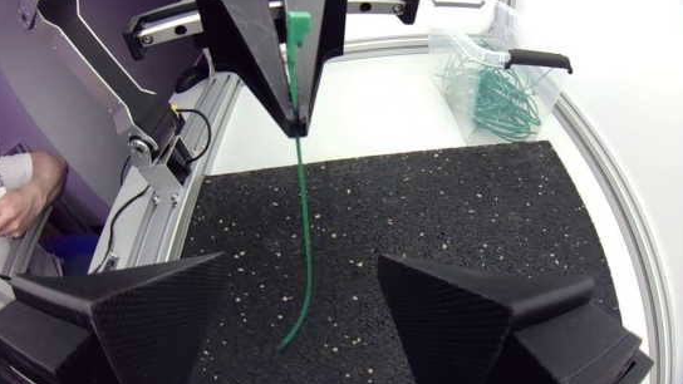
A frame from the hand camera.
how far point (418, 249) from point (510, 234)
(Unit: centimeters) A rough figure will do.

12

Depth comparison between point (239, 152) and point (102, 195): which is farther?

point (102, 195)

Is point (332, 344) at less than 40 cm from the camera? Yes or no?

yes

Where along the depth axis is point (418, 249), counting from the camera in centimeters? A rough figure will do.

32

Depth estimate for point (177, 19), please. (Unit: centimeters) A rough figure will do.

11

